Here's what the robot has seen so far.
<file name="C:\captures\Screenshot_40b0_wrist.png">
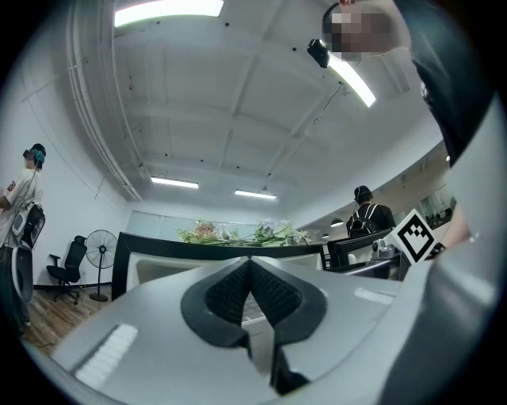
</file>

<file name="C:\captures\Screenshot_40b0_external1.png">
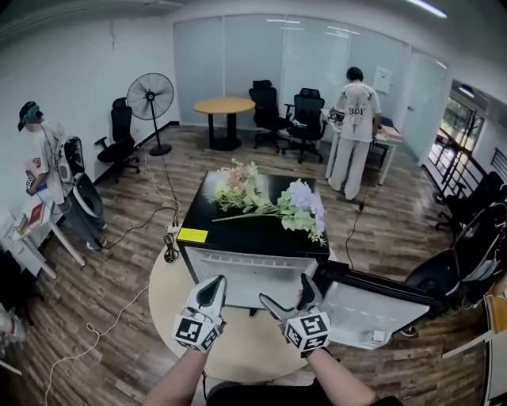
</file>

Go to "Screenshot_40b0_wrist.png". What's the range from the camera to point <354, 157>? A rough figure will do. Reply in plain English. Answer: It's roughly 265 cm from the lens.
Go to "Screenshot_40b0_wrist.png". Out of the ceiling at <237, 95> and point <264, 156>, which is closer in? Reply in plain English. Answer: The ceiling at <237, 95> sits closer.
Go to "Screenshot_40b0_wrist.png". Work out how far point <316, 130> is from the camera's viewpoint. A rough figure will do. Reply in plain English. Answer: Around 255 cm.
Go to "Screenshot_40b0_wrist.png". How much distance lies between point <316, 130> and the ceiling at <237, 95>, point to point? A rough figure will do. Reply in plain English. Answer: Close to 205 cm.
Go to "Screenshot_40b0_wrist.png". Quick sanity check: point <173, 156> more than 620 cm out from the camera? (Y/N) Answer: N
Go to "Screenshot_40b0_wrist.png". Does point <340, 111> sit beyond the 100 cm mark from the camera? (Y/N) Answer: Y
